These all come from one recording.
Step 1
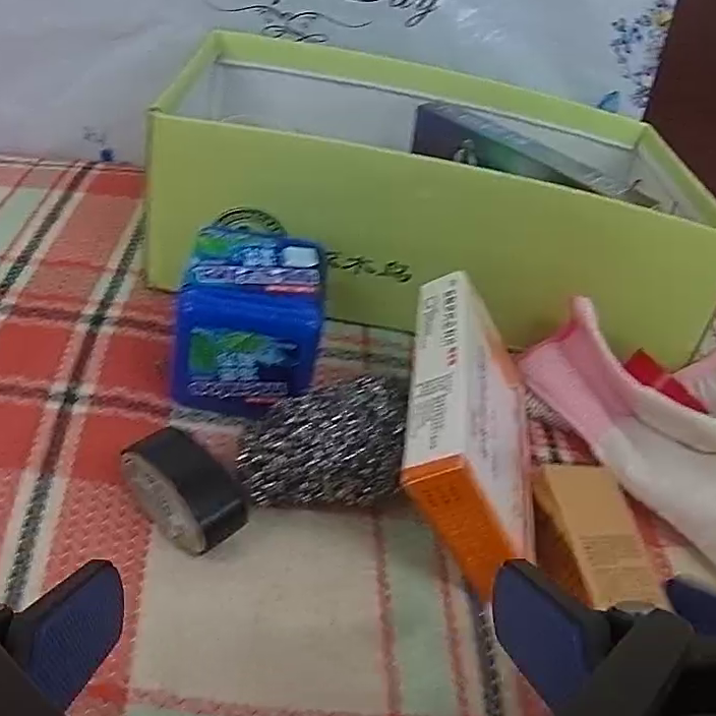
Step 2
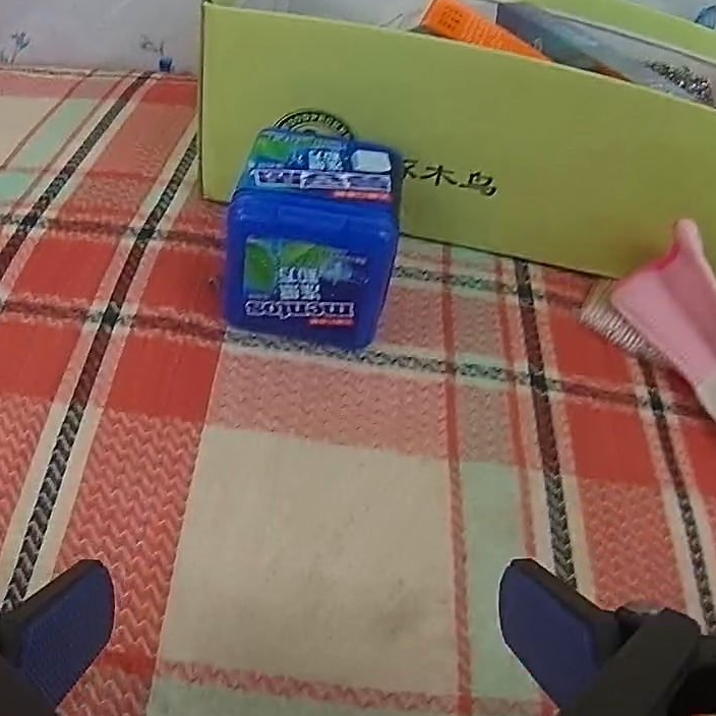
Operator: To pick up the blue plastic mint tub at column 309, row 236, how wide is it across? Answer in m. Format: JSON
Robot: {"estimate_m": 0.054}
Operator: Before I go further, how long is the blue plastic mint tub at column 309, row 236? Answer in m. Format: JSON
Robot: {"estimate_m": 0.076}
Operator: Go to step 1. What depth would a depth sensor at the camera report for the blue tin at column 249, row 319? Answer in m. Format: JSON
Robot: {"estimate_m": 0.267}
